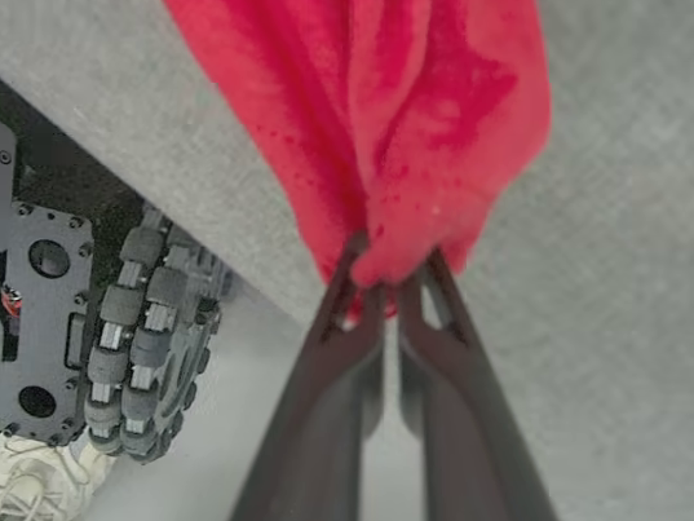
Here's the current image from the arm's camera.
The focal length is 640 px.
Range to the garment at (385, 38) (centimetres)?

approx. 11.0 centimetres

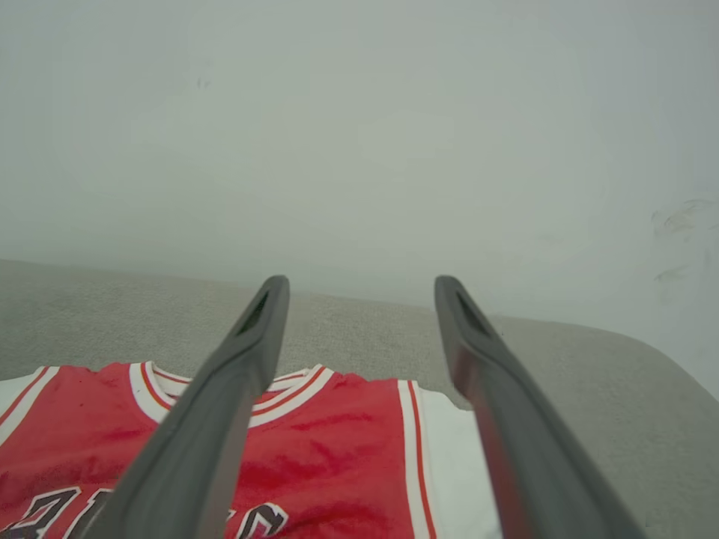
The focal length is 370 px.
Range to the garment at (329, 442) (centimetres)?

approx. 23.6 centimetres

